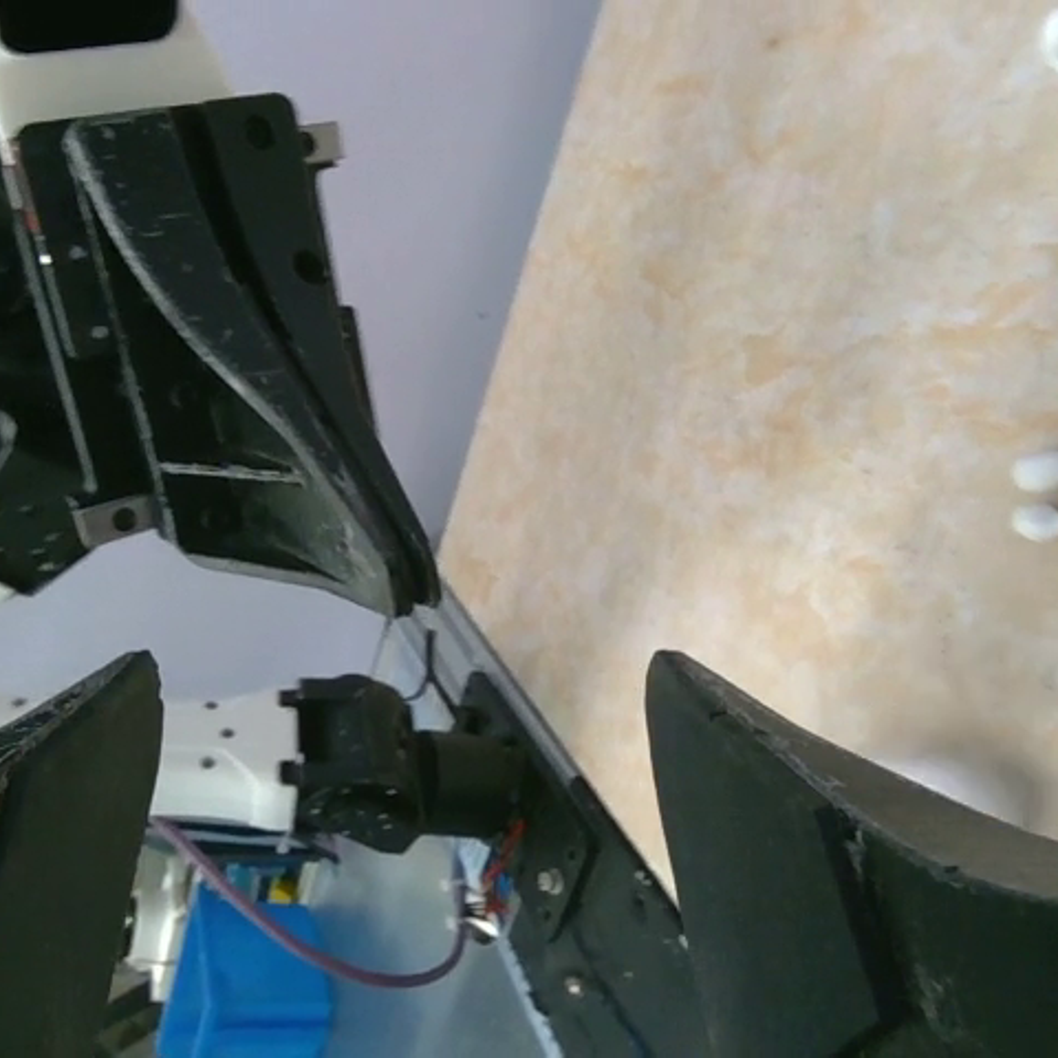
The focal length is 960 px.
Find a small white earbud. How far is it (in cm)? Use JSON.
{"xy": [1050, 472], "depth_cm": 29.3}
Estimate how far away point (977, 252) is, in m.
0.344
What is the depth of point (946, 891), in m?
0.065
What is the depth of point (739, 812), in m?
0.106
